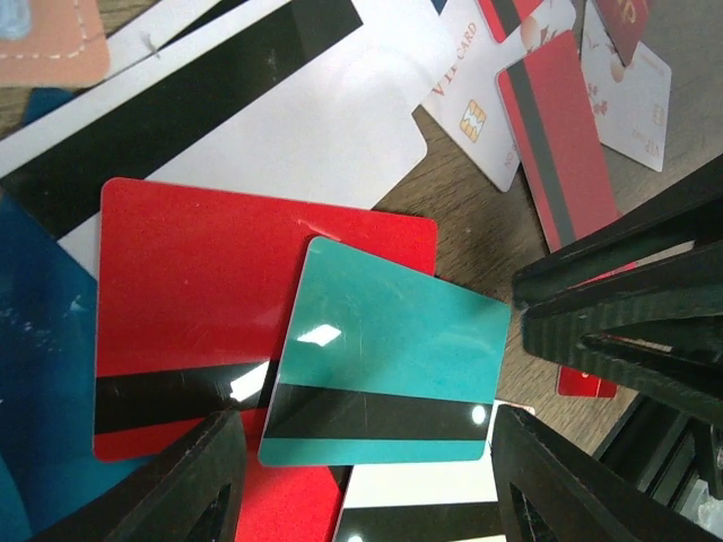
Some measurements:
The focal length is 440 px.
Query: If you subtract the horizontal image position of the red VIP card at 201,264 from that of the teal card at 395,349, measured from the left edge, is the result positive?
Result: yes
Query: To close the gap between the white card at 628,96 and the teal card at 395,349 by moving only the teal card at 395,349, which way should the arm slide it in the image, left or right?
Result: right
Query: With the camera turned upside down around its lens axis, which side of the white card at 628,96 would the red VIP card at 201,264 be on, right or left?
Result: right
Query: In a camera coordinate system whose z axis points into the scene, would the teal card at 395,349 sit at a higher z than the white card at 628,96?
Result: no
